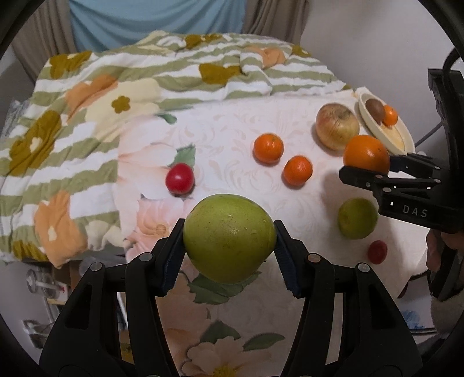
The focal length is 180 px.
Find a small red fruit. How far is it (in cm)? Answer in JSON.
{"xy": [179, 178], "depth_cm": 17.6}
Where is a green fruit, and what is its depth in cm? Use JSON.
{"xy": [229, 235], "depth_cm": 8.4}
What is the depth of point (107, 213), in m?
0.347
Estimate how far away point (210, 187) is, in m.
0.199
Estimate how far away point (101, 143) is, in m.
0.436
